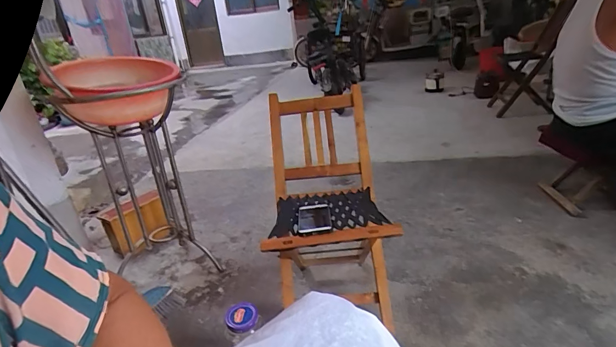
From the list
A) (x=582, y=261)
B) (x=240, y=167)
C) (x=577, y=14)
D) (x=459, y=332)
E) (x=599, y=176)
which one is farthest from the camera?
(x=240, y=167)

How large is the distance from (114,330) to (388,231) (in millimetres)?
613

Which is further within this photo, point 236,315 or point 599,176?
point 599,176

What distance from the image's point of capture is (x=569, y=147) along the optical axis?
1.37m

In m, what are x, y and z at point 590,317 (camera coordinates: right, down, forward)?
(0.709, 0.362, 0.907)

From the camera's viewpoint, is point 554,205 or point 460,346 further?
point 554,205

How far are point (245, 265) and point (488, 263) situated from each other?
2.583ft

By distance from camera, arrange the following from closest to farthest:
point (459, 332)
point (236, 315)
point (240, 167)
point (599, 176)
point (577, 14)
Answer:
point (236, 315) → point (459, 332) → point (577, 14) → point (599, 176) → point (240, 167)

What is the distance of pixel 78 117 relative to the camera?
3.225 feet

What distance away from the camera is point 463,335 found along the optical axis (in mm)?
896

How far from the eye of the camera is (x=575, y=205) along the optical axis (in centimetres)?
137.7

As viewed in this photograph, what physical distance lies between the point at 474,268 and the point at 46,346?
44.79 inches

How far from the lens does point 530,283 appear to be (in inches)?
41.16

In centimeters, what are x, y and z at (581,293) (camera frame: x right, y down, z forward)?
(76.5, 33.5, 100.9)

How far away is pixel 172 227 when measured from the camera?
1.30 m

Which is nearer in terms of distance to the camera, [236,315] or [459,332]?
[236,315]

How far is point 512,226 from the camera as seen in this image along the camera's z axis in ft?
4.28

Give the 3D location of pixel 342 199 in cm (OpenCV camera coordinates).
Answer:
(9.5, 6.9, 98.1)

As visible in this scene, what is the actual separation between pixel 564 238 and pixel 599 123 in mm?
419

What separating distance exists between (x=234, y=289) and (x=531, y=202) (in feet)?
3.94

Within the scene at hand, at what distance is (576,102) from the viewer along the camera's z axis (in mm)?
1298

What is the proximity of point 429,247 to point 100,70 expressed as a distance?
120.7 centimetres

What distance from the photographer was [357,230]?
0.81 m
